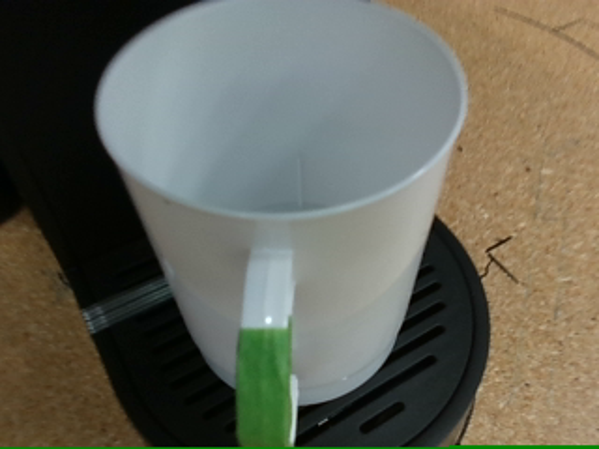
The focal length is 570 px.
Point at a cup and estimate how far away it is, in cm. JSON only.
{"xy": [279, 133], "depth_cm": 16.8}
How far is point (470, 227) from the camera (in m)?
0.240
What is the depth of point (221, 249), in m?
0.103
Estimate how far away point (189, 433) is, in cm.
15.5
